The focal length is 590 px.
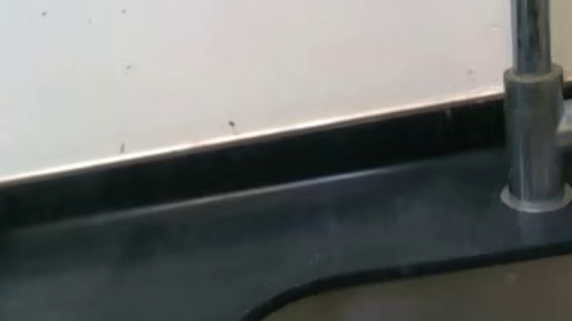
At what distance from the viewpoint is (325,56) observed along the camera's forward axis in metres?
0.49

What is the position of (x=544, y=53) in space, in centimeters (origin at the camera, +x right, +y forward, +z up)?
(16.3, 36.6, 6.7)

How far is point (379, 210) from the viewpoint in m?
0.44

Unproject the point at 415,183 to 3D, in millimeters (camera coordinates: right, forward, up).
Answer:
(105, 469, -18)

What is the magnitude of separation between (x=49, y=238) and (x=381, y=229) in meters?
0.29

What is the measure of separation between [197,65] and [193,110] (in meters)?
0.04

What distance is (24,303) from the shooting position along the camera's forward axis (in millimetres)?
437

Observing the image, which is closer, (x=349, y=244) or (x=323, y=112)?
(x=349, y=244)

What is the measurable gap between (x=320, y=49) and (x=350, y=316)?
0.22m

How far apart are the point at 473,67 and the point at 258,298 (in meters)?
0.26

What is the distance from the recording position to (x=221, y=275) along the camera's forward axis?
0.41 m

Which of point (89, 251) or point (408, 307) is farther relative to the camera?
point (89, 251)

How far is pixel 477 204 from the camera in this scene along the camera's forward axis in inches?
16.63

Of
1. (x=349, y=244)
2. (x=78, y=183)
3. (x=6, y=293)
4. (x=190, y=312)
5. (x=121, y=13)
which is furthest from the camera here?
(x=78, y=183)

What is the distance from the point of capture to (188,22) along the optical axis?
1.593 feet

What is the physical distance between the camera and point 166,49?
1.627 feet

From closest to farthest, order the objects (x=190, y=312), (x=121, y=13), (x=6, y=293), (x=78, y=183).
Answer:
1. (x=190, y=312)
2. (x=6, y=293)
3. (x=121, y=13)
4. (x=78, y=183)

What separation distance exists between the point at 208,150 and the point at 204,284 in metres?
0.14

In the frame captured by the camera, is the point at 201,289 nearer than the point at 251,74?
Yes

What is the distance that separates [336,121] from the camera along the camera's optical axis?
1.648 ft

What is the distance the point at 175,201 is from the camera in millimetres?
533

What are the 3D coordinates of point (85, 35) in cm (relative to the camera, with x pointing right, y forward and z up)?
(-16.4, 49.7, 10.3)

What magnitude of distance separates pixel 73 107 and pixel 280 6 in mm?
202
